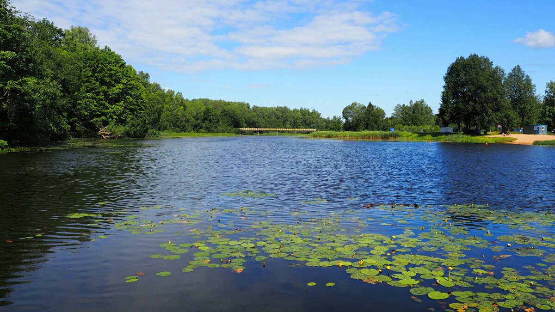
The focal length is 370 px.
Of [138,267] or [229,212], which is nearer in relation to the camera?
[138,267]

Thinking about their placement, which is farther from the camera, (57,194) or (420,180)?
(420,180)

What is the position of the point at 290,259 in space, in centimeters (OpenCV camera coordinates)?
(34, 281, 1011)

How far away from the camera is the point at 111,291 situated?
7957 mm

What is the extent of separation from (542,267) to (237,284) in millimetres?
7745

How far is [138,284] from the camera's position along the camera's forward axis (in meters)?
8.36

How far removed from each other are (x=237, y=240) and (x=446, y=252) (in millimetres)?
6249

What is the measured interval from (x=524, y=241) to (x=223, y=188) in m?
15.7

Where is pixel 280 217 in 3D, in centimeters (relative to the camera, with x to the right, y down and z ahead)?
(12, 251, 1534)

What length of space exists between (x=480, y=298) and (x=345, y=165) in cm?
3089

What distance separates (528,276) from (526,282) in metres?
0.53

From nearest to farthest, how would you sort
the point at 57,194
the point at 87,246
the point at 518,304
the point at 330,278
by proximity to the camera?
the point at 518,304
the point at 330,278
the point at 87,246
the point at 57,194

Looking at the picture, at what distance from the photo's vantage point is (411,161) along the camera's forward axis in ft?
143

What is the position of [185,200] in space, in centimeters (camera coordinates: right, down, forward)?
(-467, 225, 1888)

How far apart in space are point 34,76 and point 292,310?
170 ft

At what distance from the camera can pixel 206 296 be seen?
778 centimetres

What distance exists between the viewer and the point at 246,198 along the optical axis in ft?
63.4

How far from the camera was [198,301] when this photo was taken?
7.58 meters

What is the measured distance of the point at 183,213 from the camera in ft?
51.6

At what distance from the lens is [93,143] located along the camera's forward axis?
219 feet

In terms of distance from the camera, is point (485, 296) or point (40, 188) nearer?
point (485, 296)

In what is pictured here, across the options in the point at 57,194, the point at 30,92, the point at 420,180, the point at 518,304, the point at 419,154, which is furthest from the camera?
the point at 419,154

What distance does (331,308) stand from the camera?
7371 millimetres
